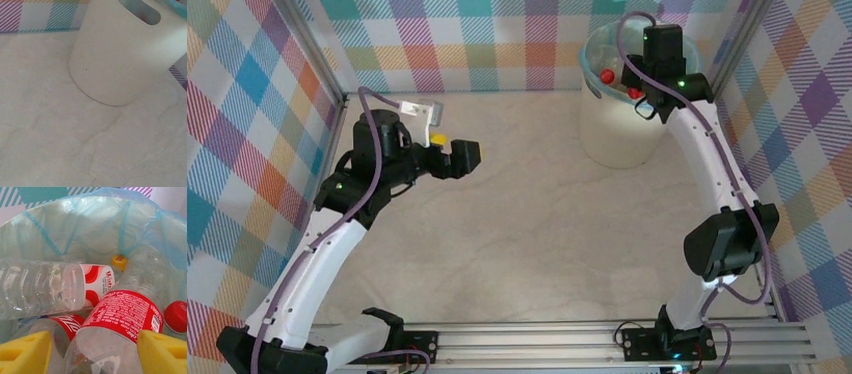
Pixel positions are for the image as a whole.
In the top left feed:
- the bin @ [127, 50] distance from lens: 434mm
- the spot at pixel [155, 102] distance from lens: 664mm
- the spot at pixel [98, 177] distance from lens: 446mm
